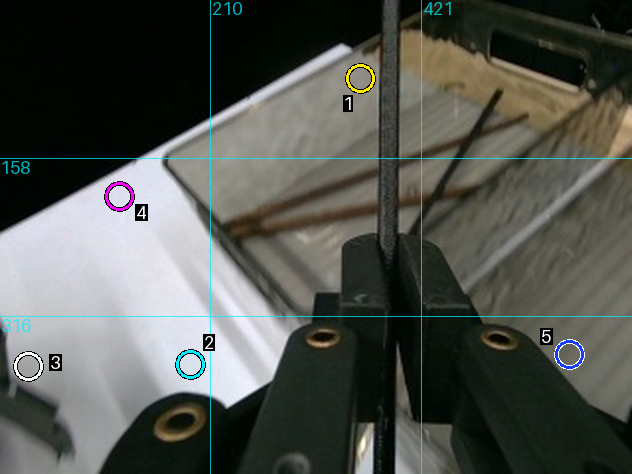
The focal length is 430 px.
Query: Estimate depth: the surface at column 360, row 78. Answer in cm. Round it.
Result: 32 centimetres
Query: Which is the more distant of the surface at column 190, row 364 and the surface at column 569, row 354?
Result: the surface at column 190, row 364
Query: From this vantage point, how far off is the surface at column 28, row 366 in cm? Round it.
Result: 28 centimetres
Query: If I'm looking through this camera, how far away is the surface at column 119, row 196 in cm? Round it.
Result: 37 centimetres
